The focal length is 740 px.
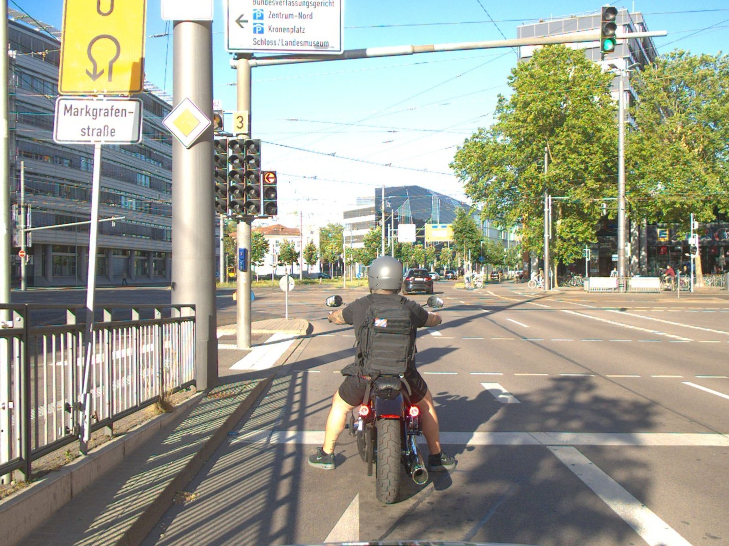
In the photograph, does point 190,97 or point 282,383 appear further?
point 282,383

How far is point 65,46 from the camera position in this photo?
5.27 metres

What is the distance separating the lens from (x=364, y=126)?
73.3 feet

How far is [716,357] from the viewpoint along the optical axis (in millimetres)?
13425

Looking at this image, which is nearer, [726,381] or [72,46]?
[72,46]

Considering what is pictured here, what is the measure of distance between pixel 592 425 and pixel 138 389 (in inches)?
175

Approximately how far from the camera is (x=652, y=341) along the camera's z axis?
16584 millimetres

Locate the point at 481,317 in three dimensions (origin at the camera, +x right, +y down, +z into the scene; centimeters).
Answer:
(379, 137, 2371)

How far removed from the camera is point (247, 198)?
13.8m

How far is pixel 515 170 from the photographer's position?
61724mm

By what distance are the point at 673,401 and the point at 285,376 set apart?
514 cm

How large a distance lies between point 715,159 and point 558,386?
6348 centimetres

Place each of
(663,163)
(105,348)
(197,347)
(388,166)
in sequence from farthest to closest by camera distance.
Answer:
(663,163) > (388,166) > (105,348) > (197,347)

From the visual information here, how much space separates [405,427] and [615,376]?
7216mm

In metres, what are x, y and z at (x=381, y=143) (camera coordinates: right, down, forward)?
(0.60, -4.45, 26.42)

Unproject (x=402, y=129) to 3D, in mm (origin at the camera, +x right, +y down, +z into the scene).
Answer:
(1175, -4270, 22889)

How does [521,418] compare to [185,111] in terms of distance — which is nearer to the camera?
[521,418]

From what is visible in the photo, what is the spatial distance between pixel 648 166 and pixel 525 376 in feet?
182

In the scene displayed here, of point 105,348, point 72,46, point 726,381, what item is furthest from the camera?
point 105,348

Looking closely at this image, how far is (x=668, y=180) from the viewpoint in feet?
196

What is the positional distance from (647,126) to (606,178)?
18.1 ft

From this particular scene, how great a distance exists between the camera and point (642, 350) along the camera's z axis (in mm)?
14630

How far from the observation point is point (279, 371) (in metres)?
10.9
